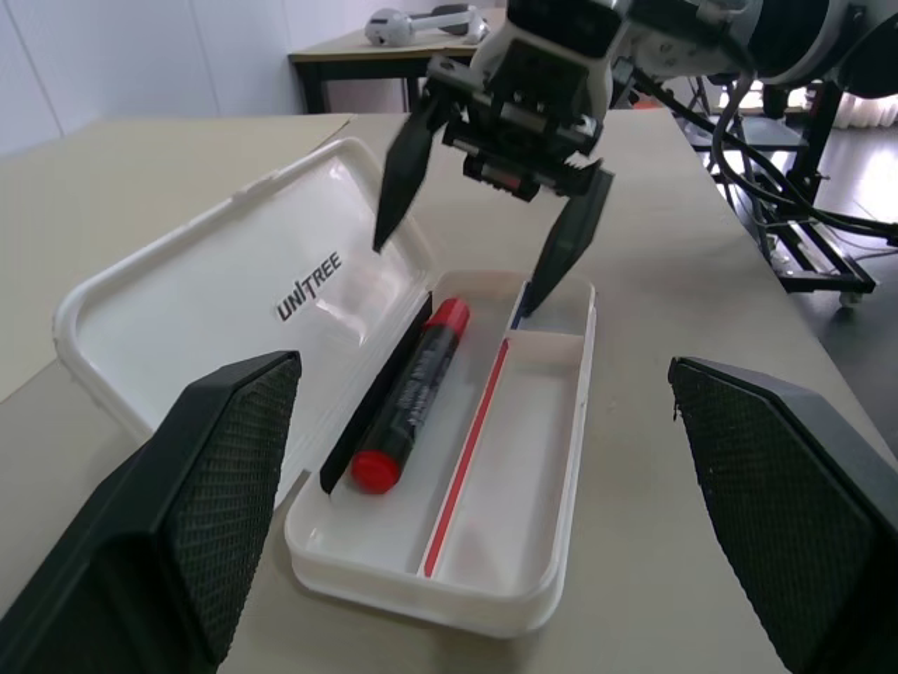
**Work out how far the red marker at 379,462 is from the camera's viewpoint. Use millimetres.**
207 mm

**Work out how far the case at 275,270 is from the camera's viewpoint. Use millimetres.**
223 mm

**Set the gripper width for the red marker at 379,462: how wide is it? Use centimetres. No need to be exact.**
2 cm

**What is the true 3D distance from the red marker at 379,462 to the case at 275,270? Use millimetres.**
88 mm

